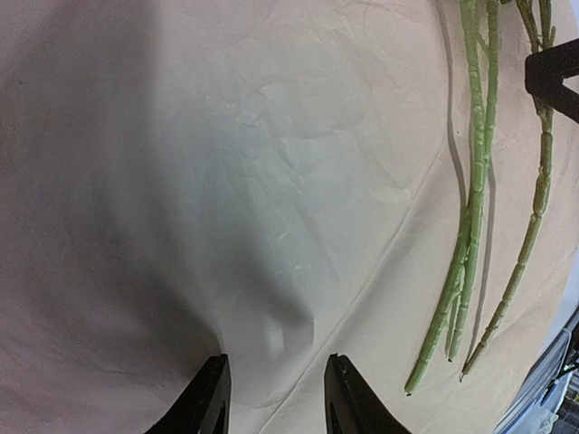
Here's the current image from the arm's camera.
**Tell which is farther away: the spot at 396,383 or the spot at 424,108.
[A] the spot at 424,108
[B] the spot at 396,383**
B

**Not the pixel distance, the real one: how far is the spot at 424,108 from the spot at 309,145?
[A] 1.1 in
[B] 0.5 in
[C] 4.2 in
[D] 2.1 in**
D

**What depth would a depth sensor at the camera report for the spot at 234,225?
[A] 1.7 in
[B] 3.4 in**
B

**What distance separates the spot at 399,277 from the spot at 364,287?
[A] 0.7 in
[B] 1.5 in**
A

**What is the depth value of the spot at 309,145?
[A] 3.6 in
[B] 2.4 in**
A

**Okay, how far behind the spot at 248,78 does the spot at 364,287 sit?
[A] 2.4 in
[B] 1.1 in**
B

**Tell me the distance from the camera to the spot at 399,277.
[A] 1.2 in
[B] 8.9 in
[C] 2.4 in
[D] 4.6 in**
D

